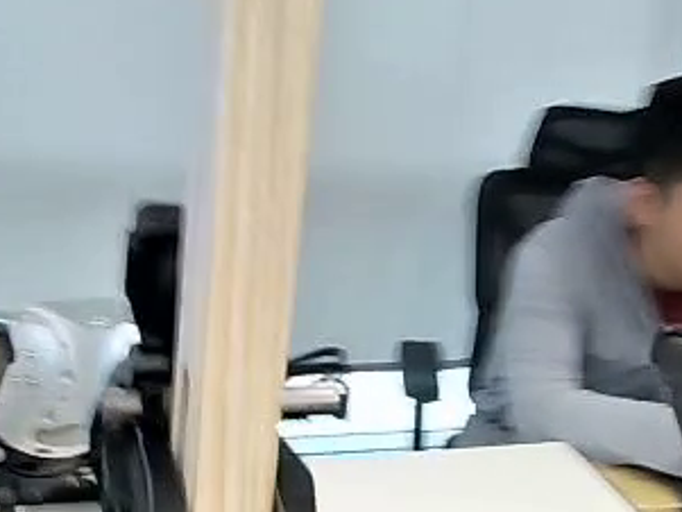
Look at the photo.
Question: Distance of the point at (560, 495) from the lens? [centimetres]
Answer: 74.1

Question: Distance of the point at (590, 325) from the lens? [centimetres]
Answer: 97.2

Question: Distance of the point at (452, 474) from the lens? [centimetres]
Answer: 76.7

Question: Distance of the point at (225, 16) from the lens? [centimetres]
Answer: 14.1

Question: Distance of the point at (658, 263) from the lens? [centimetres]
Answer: 91.8

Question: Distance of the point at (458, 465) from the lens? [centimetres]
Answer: 78.4

